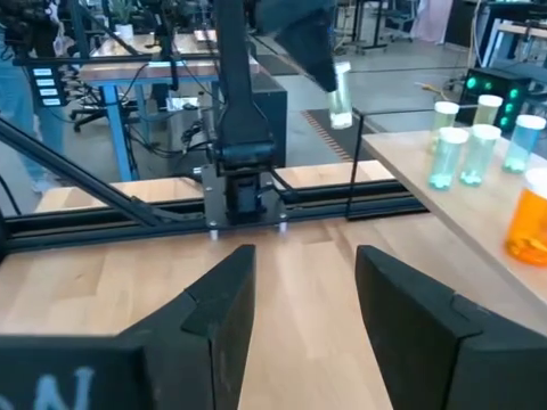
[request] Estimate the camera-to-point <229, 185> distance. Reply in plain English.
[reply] Close to 564 millimetres.
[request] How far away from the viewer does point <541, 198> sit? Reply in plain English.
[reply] About 275 millimetres.
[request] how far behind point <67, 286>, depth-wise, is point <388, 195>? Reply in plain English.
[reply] 192 millimetres farther.
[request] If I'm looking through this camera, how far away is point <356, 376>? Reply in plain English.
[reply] It's roughly 367 millimetres from the lens.
